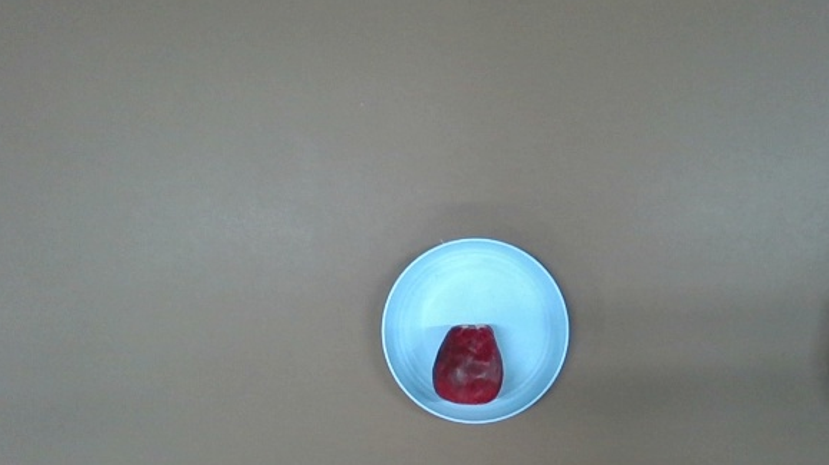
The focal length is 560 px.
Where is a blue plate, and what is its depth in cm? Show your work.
Position in the image: (468, 279)
Endpoints: (383, 331), (567, 331)
Size in pixels = 567 - 383 = 184 px
Real size ~ 19.7 cm
Depth = focal length * real size / size in pixels = 560 * 19.7 / 184 = 60.0 cm
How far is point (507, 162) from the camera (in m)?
0.597
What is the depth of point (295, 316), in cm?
61.6
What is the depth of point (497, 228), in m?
0.605
